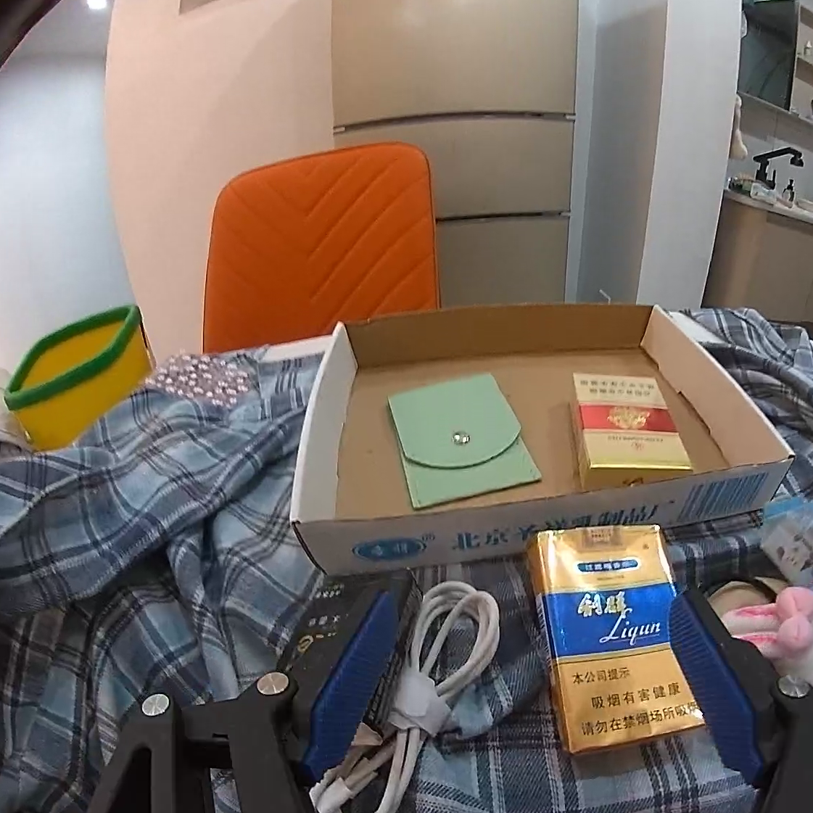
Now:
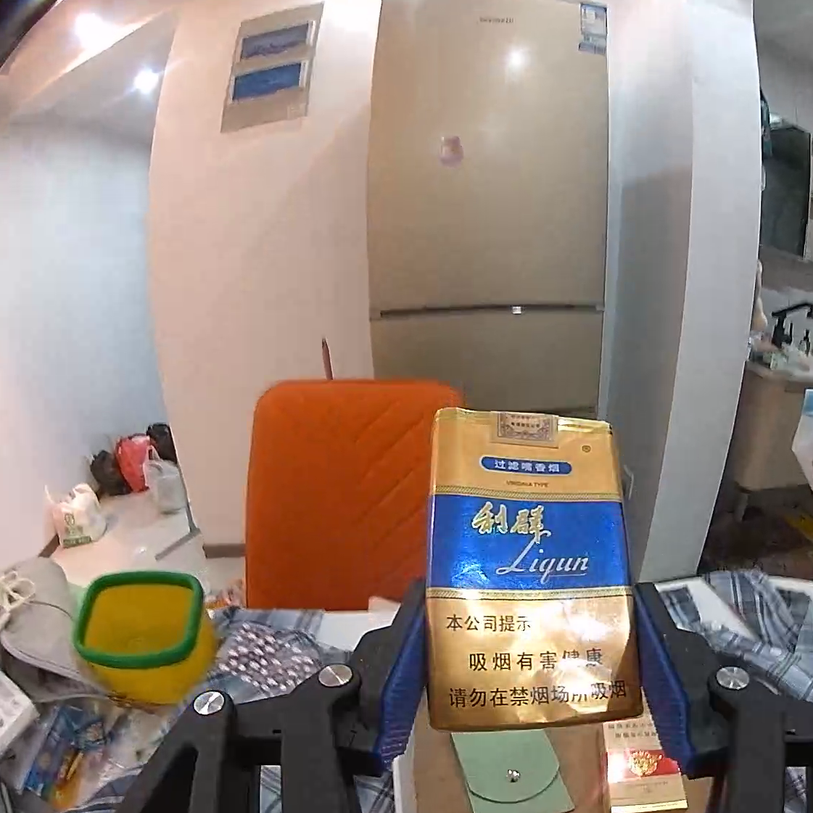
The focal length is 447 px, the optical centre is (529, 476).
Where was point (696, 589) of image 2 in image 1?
[678, 317]
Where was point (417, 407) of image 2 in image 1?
[377, 165]
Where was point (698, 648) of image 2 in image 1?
on the gripper
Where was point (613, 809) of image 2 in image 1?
[591, 462]
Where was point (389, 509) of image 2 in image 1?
[347, 269]
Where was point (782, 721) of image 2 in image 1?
on the gripper
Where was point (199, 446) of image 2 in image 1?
[166, 311]
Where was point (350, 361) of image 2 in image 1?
hidden
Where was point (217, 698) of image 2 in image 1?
on the gripper
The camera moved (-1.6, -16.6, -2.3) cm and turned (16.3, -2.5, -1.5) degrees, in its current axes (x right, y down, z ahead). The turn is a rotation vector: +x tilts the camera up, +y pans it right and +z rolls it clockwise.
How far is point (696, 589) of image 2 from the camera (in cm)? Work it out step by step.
Match in image 1: (678, 317)
Lens distortion: too large to triangulate
Depth ≈ 47.5 cm
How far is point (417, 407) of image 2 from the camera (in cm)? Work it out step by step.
Match in image 1: (377, 165)
Lens distortion: too large to triangulate
Depth ≈ 55.8 cm
